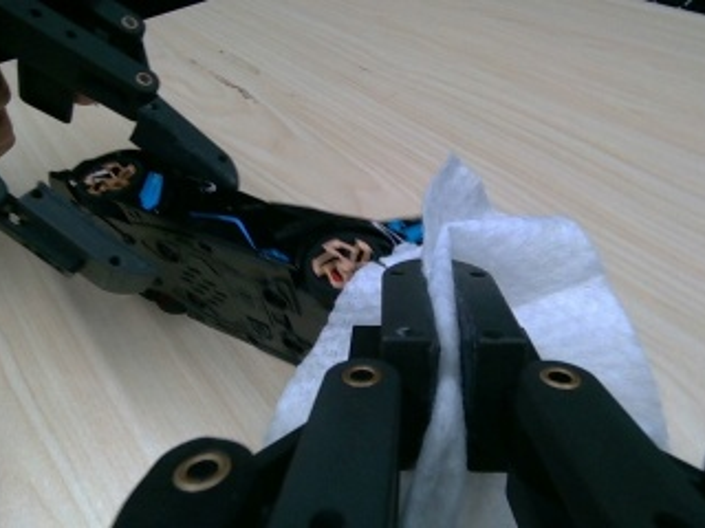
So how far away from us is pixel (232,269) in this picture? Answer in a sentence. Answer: It's 15.0 centimetres away.
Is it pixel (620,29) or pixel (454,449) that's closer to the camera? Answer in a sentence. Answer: That's pixel (454,449).
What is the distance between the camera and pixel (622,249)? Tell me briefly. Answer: Estimated at 20.7 centimetres.
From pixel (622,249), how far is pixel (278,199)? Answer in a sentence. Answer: I'd say 16.8 centimetres.
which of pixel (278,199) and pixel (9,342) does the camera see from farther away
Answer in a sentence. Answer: The farther one is pixel (278,199).
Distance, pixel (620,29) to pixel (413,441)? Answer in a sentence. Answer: It's about 41.4 centimetres.
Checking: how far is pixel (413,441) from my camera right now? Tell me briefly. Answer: Close to 7.5 centimetres.
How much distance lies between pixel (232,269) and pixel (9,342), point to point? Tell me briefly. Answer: Straight line: 11.8 centimetres.
